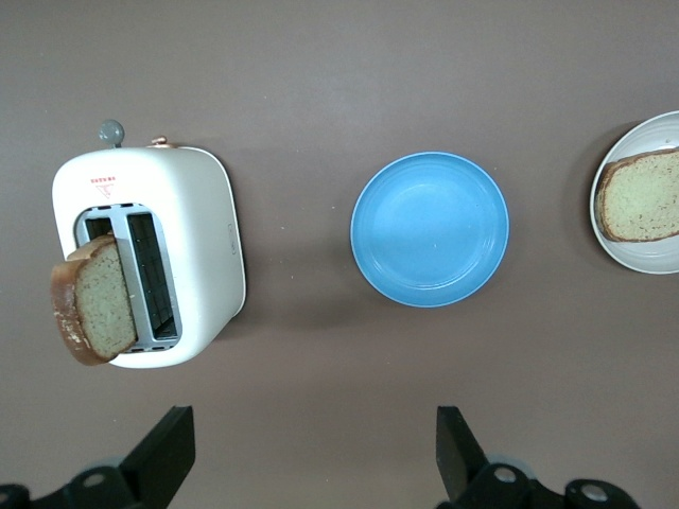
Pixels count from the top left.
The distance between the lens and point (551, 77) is 0.49 m.
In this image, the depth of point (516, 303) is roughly 0.56 m.
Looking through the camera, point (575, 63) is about 0.49 m away.
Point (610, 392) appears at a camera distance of 0.59 m.
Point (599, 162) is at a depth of 0.51 m.
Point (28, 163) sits 0.54 m from the camera.
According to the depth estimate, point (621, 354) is 0.57 m from the camera.
